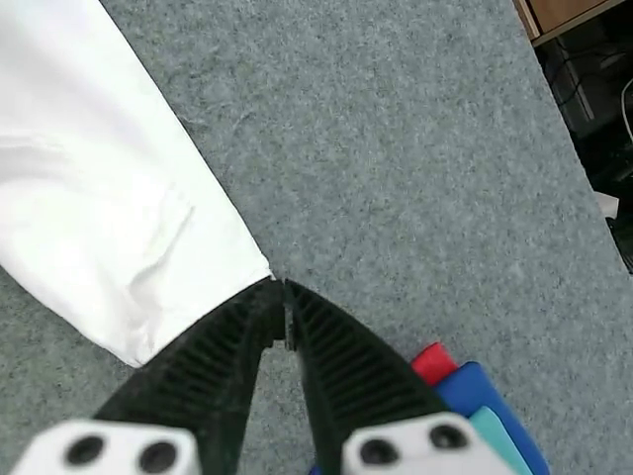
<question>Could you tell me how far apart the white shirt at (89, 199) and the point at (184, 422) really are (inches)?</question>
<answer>8.0 in</answer>
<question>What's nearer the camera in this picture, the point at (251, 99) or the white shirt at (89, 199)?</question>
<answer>The white shirt at (89, 199)</answer>
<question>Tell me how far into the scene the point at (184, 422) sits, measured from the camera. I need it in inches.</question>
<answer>3.2 in</answer>
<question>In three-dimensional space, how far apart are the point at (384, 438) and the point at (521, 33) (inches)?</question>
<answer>15.5 in</answer>
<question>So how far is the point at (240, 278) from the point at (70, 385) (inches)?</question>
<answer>4.4 in</answer>
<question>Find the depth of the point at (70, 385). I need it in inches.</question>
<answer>10.1 in</answer>
